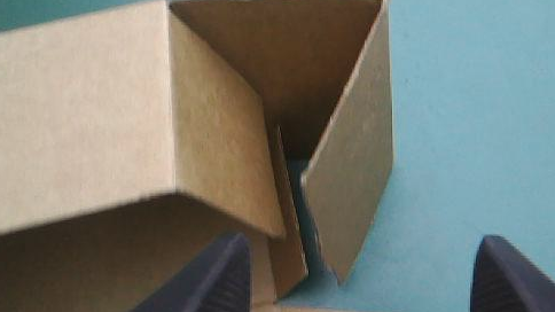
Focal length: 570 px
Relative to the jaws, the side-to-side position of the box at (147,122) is 8.3 cm to the left.
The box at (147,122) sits 22.3 cm from the camera.
